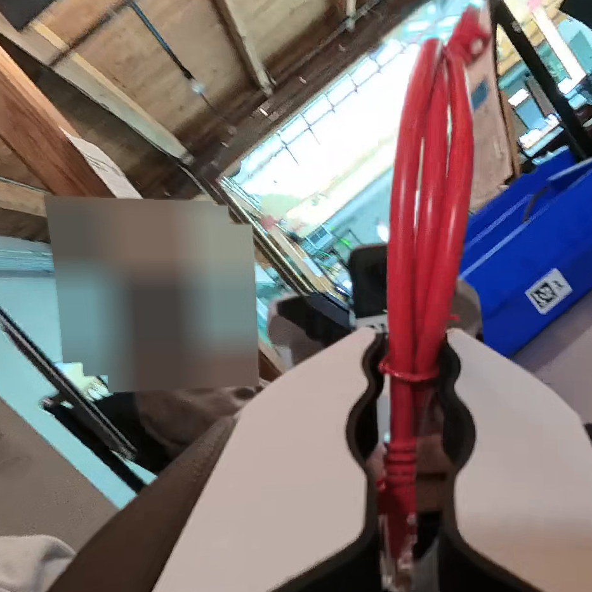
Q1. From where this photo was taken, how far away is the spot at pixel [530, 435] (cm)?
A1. 8.3cm.

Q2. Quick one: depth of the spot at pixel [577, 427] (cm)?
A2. 8.3cm.

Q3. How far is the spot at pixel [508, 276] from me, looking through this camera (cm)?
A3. 49.1cm.

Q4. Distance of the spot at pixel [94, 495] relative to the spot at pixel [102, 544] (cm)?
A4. 449.1cm.

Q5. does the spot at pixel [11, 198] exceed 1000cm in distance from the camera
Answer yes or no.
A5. No.

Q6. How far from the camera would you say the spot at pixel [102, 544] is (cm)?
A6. 7.5cm.

